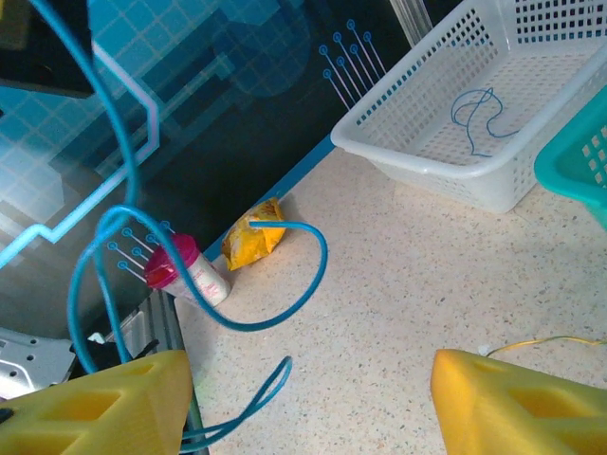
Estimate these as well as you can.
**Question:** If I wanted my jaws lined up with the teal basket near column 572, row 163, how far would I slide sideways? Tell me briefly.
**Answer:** About 19.5 cm to the right.

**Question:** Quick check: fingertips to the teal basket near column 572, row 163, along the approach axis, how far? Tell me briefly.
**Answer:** Approximately 19.8 cm.

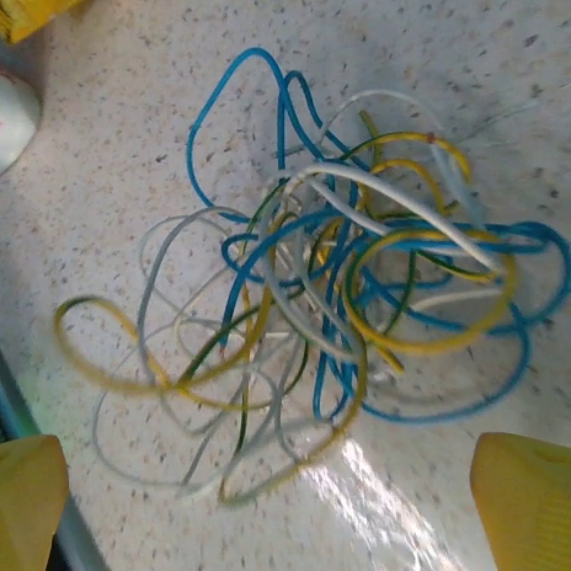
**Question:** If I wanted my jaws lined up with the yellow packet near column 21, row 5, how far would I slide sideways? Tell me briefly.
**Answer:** About 10.7 cm to the left.

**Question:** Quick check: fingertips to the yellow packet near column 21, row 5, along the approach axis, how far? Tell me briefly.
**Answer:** Approximately 17.2 cm.

